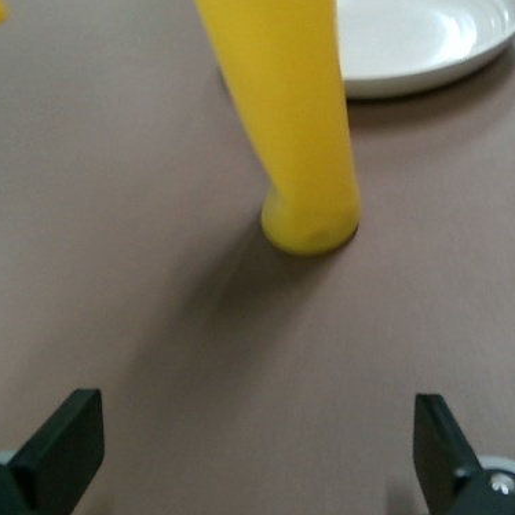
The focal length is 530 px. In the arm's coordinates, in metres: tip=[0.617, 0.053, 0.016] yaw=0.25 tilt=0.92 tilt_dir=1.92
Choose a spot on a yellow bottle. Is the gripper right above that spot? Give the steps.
Yellow bottle: pixel (274, 69)
Where the gripper would land: (273, 429)
Gap right in the image ≈ 0.014 m
Gap up in the image ≈ 0.077 m
Image right, in the arm's axes = (cos(yaw), sin(yaw)) = (cos(0.25), sin(0.25)) = (0.969, 0.247)
Image up, in the arm's axes = (-sin(yaw), cos(yaw)) = (-0.247, 0.969)
Move = gap right × image right + gap up × image up = 0.014 × (0.969, 0.247) + 0.077 × (-0.247, 0.969) = (-0.005, 0.078) m
Goal = tip + move = (0.617, 0.053) + (-0.005, 0.078) = (0.612, 0.131) m
Length of the move = √((-0.005)² + 0.078²) = 0.078 m
Lined up (within 0.02 m)? 0.078 ≥ 0.02, so no
